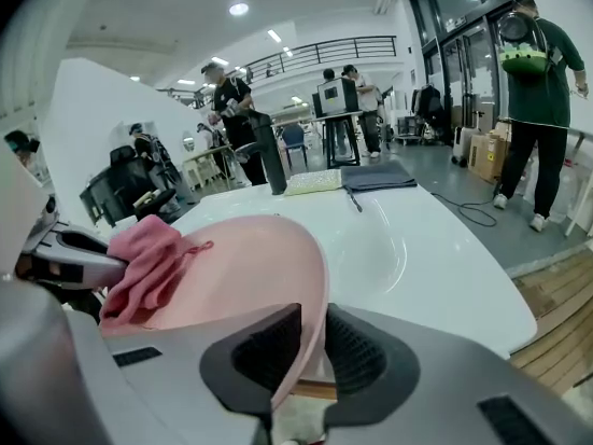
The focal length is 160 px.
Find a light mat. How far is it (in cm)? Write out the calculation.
Pixel: (314, 181)
Endpoints: (287, 185), (341, 178)
Size in the image = √((341 - 287)² + (185 - 178)²) = 54 px
Real size ≈ 12.4 cm
Distance = focal length × real size / size in the image = 160 × 12.4 / 54 = 36.7 cm
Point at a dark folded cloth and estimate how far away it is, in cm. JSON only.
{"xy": [380, 175], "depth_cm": 32.8}
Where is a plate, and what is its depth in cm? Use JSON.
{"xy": [233, 292], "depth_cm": 15.9}
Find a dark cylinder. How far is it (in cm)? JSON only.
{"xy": [271, 156], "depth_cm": 33.5}
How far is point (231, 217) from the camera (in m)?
0.339
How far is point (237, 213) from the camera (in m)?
0.346
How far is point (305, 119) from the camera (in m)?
4.349
